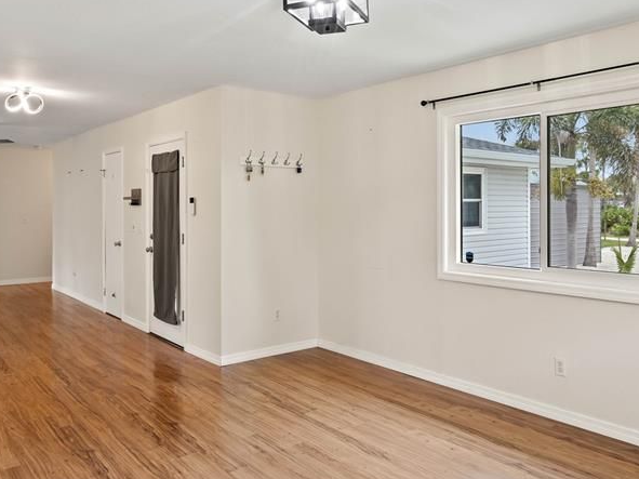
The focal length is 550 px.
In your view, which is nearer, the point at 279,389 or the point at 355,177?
the point at 279,389

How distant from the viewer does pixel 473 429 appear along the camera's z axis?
3486 millimetres

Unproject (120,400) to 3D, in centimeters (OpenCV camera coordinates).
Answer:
(-144, 117, 424)

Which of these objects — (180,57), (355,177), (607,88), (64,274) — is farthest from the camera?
(64,274)

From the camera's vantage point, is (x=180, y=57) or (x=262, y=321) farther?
(x=262, y=321)

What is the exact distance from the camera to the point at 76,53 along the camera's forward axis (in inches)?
154

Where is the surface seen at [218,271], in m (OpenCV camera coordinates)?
(-0.88, 0.28, 5.04)

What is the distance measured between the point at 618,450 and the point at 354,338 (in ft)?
8.42

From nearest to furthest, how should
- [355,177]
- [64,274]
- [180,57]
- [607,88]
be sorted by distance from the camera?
[607,88], [180,57], [355,177], [64,274]

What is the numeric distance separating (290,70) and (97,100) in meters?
2.32

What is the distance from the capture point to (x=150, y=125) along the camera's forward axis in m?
6.24

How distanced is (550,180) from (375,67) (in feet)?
5.20

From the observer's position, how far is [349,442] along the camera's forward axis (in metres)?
3.38

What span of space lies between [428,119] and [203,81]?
1.94m

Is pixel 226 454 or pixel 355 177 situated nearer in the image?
pixel 226 454

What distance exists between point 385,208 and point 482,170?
0.99 meters

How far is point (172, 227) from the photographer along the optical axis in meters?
5.79

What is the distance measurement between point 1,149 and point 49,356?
6.15 m

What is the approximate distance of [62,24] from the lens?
3288 millimetres

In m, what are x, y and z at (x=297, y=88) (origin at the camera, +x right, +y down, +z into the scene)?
(-0.19, -1.38, 5.01)

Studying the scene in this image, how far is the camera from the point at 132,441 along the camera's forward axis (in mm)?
3499

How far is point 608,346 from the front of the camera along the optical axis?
10.7 feet

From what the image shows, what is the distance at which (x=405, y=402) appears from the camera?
4.00 meters
